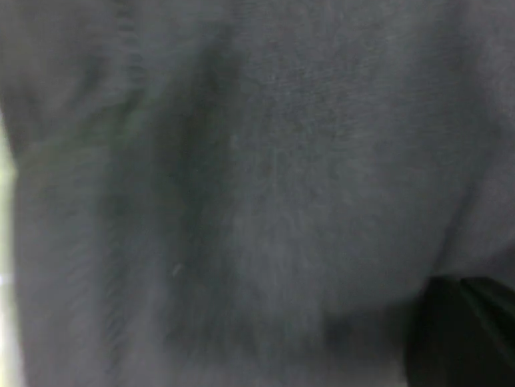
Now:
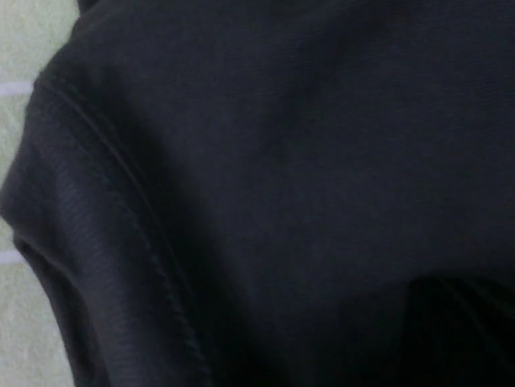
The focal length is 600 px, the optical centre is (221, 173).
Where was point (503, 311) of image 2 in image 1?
on the gripper
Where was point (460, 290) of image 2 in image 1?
on the gripper
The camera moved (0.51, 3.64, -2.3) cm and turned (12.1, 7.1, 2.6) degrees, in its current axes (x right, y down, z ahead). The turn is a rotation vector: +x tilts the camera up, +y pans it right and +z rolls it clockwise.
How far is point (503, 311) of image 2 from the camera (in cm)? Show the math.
Same point in image 1: it moves with the camera, so can't triangulate
Depth: about 9.8 cm
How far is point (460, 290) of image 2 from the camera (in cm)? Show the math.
Same point in image 1: it moves with the camera, so can't triangulate
Depth: about 10.8 cm
